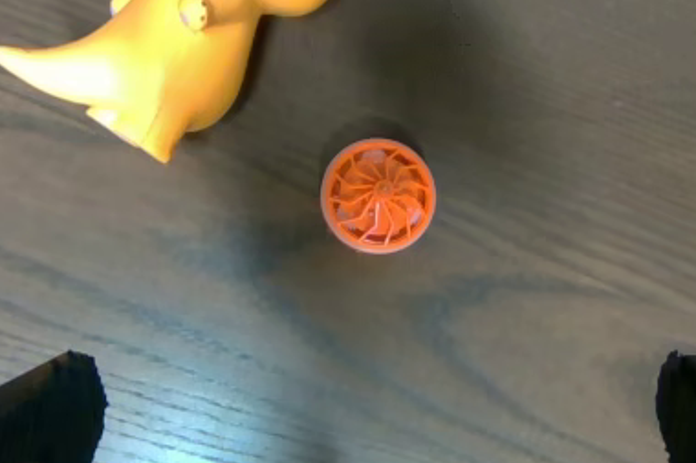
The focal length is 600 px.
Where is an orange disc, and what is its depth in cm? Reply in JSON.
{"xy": [380, 183], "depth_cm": 26.2}
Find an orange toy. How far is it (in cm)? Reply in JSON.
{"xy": [152, 68], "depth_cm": 22.5}
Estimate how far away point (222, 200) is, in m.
0.278
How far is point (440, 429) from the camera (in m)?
0.274
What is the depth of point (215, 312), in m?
0.269
